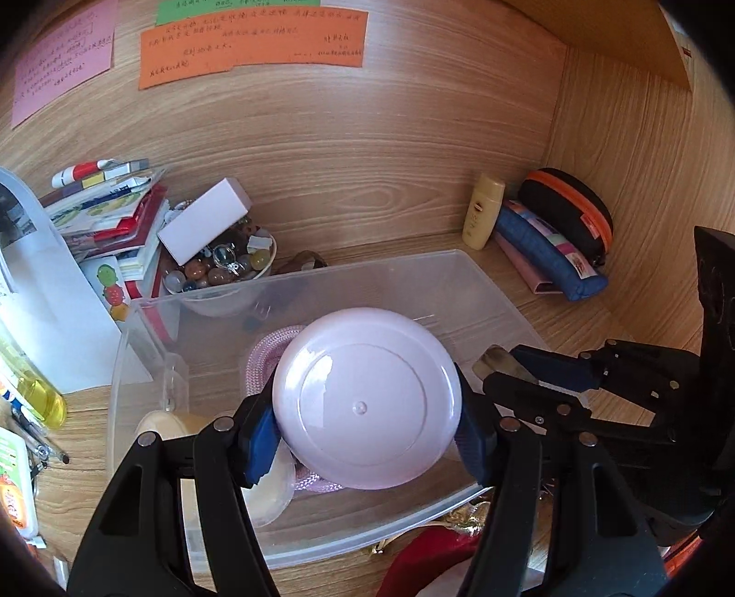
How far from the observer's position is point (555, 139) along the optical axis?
1.036 ft

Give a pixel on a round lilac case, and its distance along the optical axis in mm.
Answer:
[367, 394], 86 mm

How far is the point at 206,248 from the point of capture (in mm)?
199

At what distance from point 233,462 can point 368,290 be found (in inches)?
6.44

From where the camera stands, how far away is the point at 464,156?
0.315m

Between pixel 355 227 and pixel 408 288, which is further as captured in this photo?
pixel 355 227

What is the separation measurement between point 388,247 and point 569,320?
0.817 ft

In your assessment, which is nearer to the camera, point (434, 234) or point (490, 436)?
point (490, 436)

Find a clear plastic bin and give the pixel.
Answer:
[321, 271]

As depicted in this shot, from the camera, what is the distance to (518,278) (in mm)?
331

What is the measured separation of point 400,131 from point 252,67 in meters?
0.168

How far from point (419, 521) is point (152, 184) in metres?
0.246

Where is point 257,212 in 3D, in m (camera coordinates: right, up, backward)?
(-0.113, 0.087, -0.265)

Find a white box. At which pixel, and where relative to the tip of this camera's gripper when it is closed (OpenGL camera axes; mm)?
[206, 225], offset (-121, 89, -53)

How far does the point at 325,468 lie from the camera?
3.17 inches

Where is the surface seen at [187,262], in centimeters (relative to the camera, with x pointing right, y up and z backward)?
(-14.3, 2.8, -19.1)

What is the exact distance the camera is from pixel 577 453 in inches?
2.18

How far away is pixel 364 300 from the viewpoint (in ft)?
0.723

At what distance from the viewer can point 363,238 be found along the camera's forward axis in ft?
1.119

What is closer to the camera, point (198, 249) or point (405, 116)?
point (198, 249)
